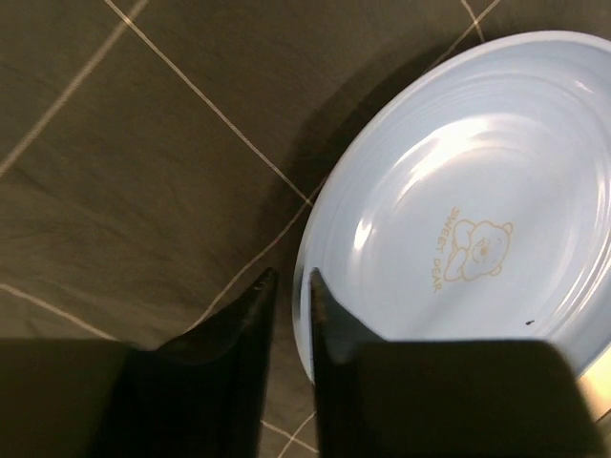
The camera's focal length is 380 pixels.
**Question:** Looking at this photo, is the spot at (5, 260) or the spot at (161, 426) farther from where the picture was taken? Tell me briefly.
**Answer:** The farther one is the spot at (5, 260).

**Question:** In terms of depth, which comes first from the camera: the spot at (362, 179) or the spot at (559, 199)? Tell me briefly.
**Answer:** Closer: the spot at (362, 179)

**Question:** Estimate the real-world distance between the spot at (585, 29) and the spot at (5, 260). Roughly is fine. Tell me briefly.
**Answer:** Close to 10 inches.

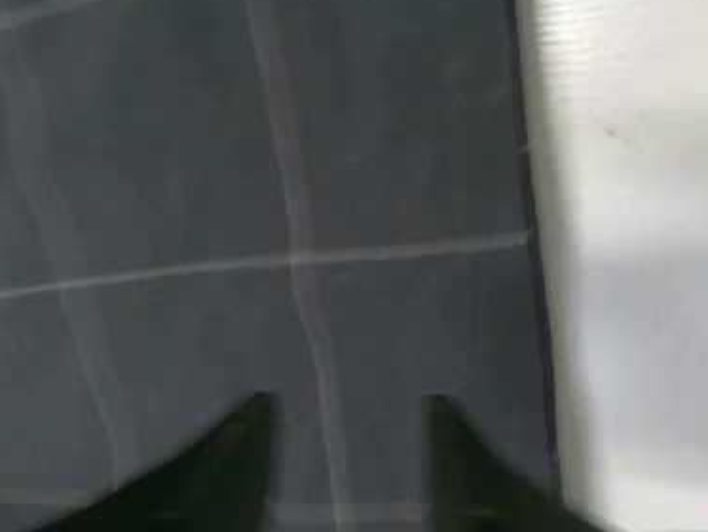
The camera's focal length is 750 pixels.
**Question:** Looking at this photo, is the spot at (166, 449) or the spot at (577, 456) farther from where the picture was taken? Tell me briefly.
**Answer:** The farther one is the spot at (166, 449).

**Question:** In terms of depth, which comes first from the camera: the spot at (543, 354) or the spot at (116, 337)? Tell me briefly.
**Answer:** Closer: the spot at (543, 354)

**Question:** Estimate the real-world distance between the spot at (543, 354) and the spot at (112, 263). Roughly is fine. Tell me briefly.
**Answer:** Close to 6 inches.

